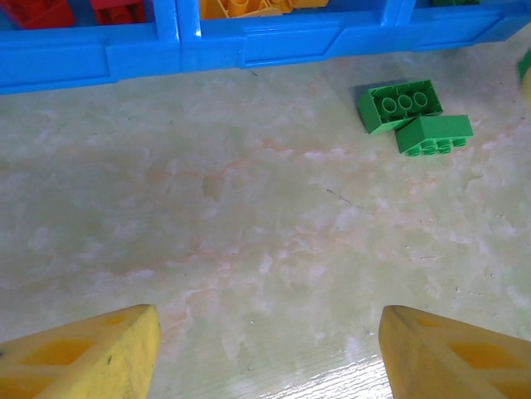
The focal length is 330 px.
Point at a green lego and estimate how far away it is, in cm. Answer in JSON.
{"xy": [386, 107], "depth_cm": 27.1}
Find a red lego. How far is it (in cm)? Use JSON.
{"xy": [30, 14], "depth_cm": 21.1}
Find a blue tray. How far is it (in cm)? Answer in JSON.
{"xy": [84, 54], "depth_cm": 18.9}
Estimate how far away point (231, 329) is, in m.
0.213
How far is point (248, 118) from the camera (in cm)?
25.1
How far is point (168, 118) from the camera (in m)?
0.236
